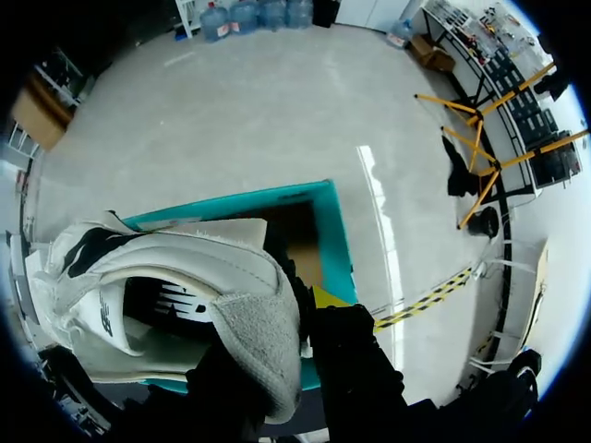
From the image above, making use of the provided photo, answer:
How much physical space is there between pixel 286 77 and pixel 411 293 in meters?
1.916

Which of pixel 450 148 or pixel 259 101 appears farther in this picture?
pixel 450 148

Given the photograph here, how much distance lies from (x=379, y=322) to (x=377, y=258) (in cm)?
47.1

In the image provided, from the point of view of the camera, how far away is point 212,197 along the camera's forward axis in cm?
112.4

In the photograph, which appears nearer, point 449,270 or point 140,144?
point 140,144

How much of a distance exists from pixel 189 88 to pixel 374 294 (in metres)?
2.119

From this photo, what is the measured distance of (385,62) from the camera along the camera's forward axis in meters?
1.399

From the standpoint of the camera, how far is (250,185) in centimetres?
115.4

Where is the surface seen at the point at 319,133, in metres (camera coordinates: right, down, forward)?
(0.156, -0.565, 1.229)

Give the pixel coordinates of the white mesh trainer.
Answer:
(167, 268)

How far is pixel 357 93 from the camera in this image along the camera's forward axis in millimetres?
1303

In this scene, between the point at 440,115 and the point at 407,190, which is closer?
the point at 407,190

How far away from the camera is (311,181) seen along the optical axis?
1.191 m

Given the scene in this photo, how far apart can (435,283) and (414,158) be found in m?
1.017

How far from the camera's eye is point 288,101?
1237mm

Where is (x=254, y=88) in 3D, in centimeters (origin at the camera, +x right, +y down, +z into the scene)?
(-31.4, -97.7, 122.7)

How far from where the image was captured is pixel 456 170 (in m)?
1.300

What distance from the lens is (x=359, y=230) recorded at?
118.8 centimetres
